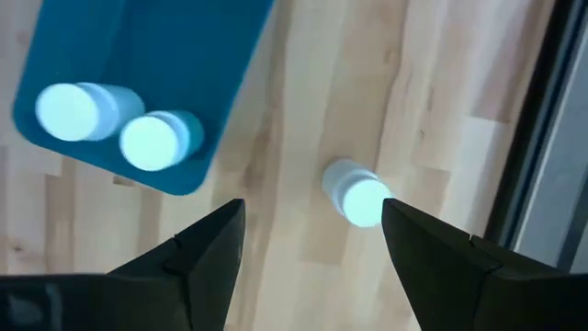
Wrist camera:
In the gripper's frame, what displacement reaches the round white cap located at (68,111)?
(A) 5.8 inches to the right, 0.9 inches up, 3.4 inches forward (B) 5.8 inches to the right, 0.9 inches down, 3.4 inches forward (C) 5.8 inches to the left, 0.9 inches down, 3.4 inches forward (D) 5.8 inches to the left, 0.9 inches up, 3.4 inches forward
(D) 5.8 inches to the left, 0.9 inches up, 3.4 inches forward
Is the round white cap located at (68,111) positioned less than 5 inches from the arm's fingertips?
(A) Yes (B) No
(B) No
